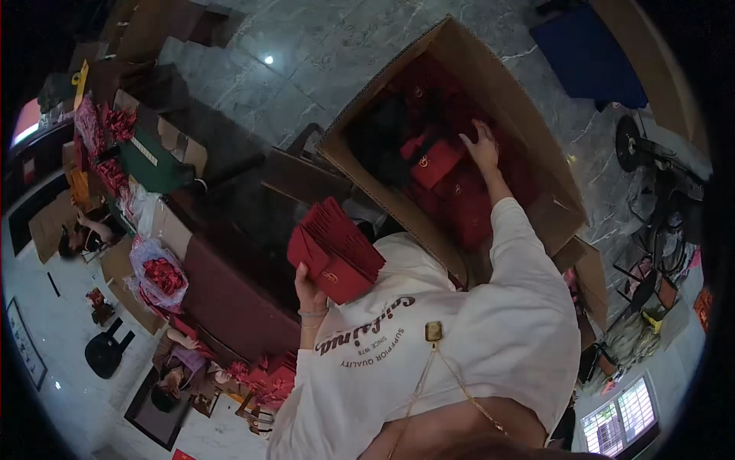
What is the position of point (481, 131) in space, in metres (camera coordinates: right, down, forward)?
(0.302, -0.257, 0.489)

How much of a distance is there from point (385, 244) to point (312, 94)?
3.228 ft

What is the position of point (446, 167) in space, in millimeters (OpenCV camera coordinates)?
(243, -190, 617)

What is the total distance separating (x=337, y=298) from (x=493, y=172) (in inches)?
17.77

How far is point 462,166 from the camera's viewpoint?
0.646m

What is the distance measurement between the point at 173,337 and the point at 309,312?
1.310 m

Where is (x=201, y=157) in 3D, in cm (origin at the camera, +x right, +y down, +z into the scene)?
(-66.1, -31.8, 77.7)

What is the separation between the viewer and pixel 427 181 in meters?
0.633

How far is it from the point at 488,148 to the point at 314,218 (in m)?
0.445

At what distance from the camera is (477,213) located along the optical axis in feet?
2.251

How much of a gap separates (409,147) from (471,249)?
384mm

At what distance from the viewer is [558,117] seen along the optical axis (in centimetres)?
91.3

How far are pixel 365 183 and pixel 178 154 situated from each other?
866 mm

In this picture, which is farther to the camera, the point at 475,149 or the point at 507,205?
the point at 475,149

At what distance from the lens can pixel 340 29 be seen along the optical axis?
2.843 ft

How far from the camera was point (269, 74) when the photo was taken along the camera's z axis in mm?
1015

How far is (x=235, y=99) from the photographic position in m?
1.081

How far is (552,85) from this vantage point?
2.642 feet

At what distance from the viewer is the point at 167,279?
26.91 inches
